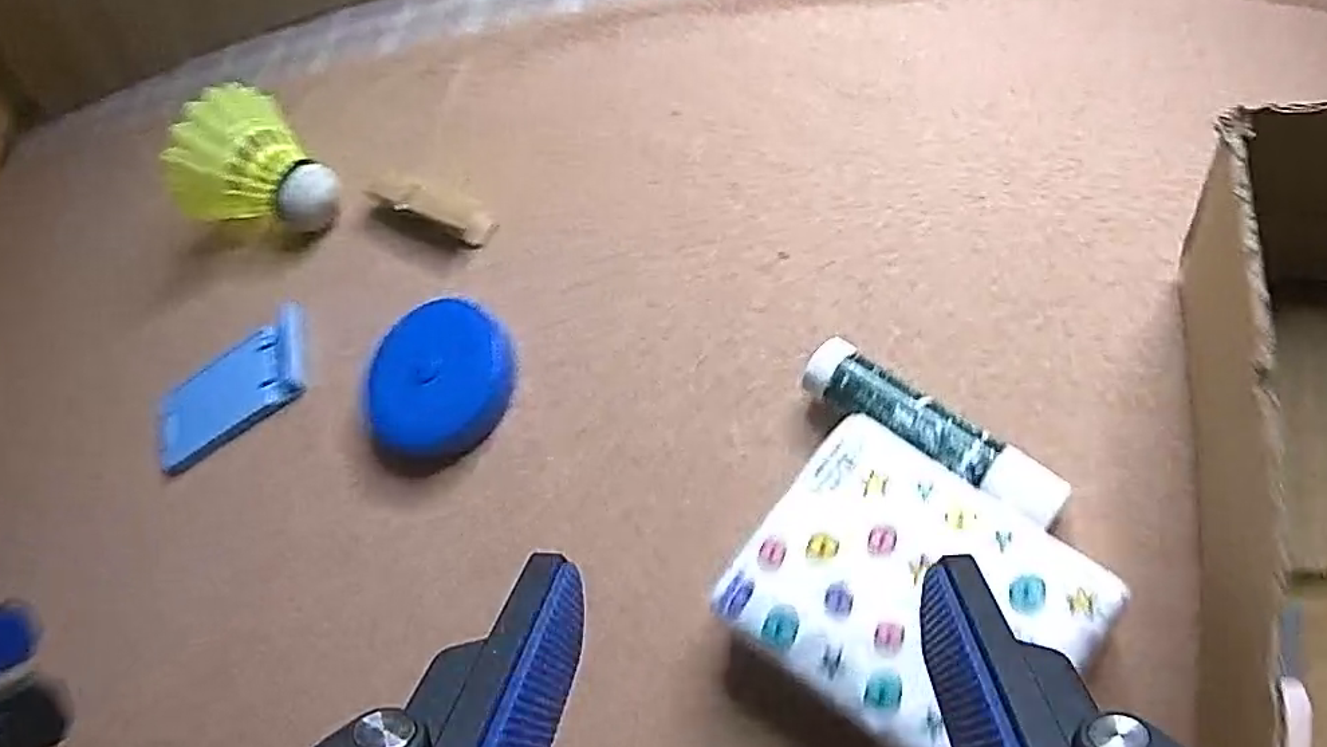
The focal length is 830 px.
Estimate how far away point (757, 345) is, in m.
0.226
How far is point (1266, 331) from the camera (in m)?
0.126
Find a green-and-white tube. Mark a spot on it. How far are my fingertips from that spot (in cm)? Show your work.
Where the fingertips would meet: pixel (754, 587), depth ≈ 12.9 cm
Green-and-white tube: pixel (851, 382), depth ≈ 19.9 cm
Forward = object depth − fingertip depth = 19.9 − 12.9 = 7.0 cm
Right of the fingertips ≈ 2.4 cm
Down from the fingertips ≈ -3.1 cm
Distance = √(forward² + right² + down²) = √(7.0² + 2.4² + (-3.1)²) = 8.0 cm
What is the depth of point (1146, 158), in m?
0.221
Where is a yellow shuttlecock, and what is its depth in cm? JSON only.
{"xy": [233, 158], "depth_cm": 27.7}
